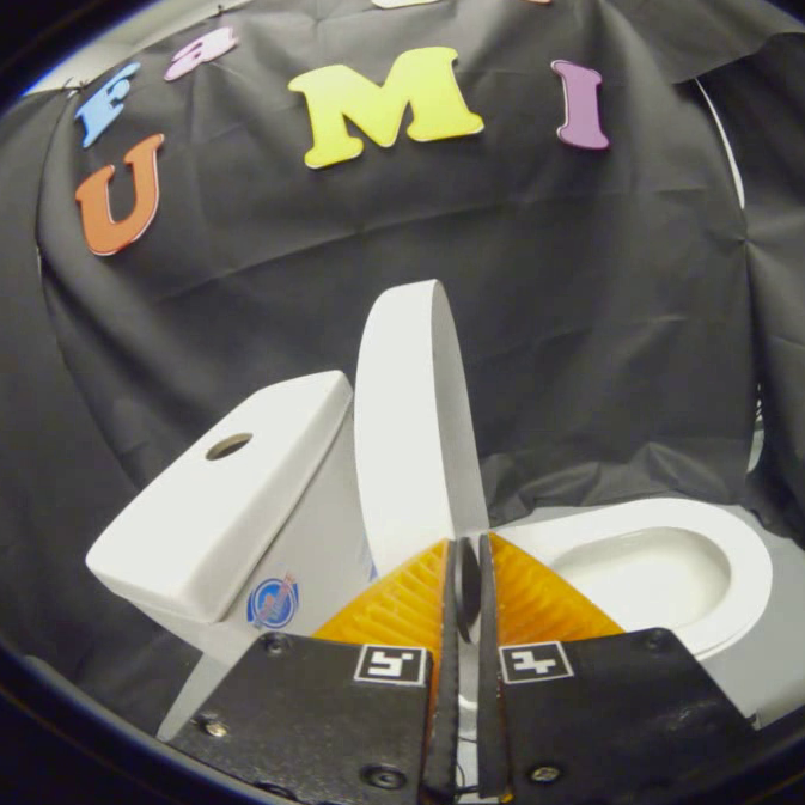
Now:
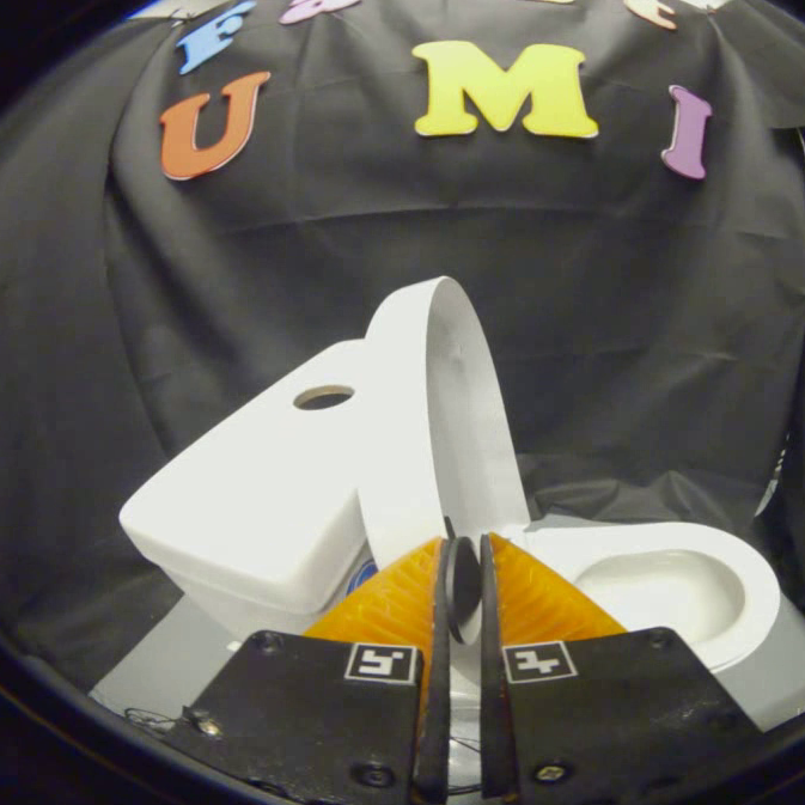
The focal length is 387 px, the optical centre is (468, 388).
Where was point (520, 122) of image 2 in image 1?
[405, 133]
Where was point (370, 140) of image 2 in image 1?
[268, 183]
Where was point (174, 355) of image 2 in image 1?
[145, 423]
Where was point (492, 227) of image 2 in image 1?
[402, 243]
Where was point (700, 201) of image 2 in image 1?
[609, 170]
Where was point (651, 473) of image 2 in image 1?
[629, 448]
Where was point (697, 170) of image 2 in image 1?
[599, 139]
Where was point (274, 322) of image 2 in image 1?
[227, 379]
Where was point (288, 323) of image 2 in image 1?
[238, 373]
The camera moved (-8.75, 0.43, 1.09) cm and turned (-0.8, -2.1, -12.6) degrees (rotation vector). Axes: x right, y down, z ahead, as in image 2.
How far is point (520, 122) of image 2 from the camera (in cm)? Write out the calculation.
Match in image 1: (405, 133)
Lens distortion: too large to triangulate
Depth by eye ≈ 66.1 cm
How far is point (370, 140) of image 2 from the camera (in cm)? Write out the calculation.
Match in image 1: (268, 183)
Lens distortion: too large to triangulate
Depth by eye ≈ 66.2 cm
